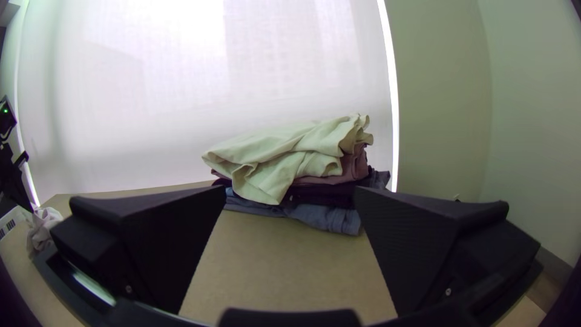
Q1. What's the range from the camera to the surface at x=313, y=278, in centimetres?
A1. ~20.2 cm

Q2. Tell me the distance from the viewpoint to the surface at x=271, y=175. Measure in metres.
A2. ~0.316 m

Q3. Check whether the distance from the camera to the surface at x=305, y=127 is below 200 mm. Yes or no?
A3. No

